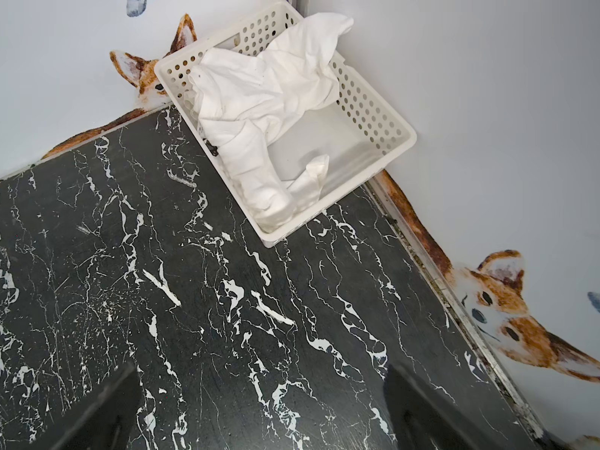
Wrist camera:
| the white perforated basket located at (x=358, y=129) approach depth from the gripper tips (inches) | 14.8 |
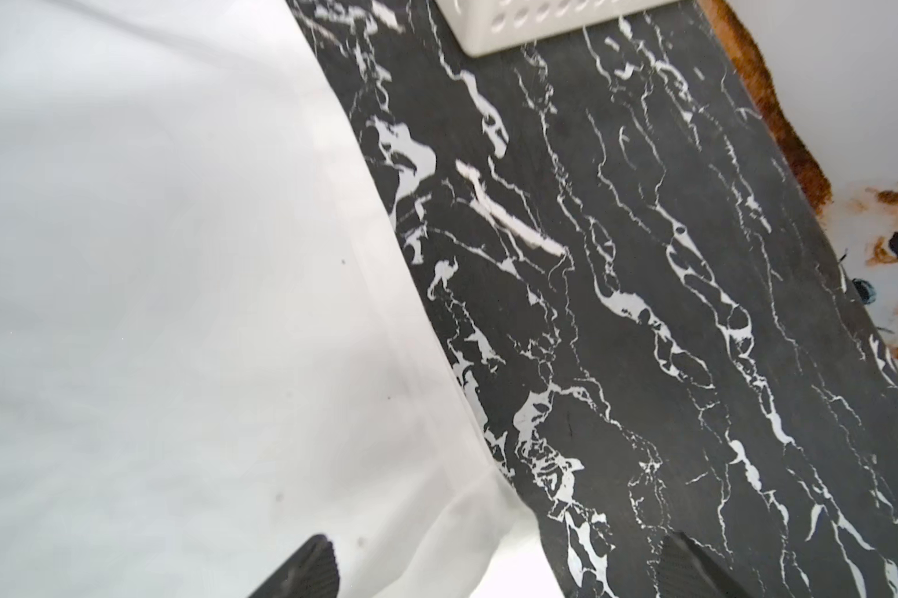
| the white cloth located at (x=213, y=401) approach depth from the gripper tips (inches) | 2.5 |
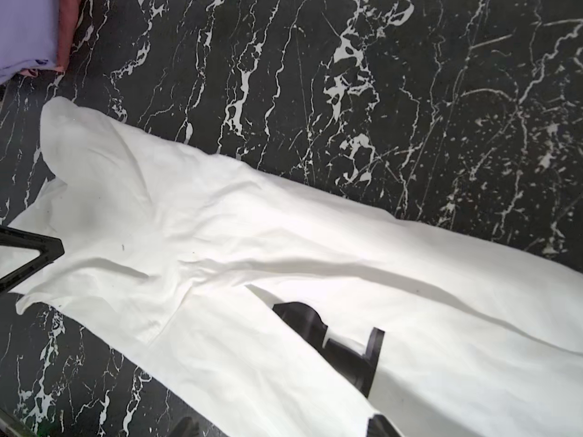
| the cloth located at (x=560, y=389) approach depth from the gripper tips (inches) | 3.4 |
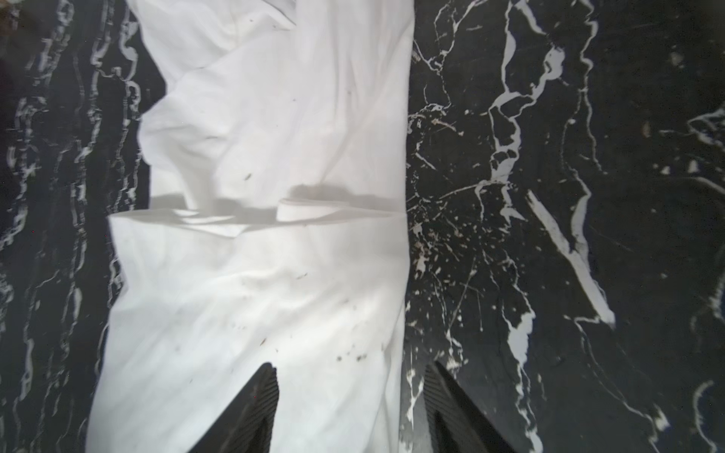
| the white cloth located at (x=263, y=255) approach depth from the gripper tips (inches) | 3.1 |
